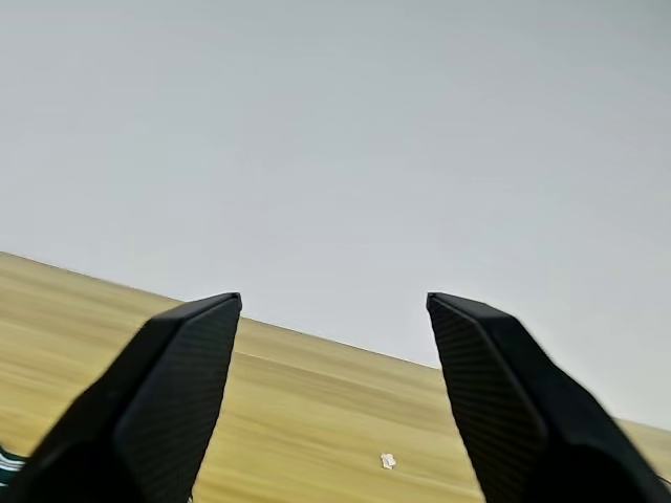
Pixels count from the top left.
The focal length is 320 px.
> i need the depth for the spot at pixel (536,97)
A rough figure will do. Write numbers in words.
sixty-four centimetres
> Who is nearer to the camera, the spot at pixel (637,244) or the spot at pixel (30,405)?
the spot at pixel (30,405)
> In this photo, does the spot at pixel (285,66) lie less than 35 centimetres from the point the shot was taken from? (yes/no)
no
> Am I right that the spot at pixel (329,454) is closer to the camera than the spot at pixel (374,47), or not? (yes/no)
yes
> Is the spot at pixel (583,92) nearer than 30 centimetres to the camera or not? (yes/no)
no
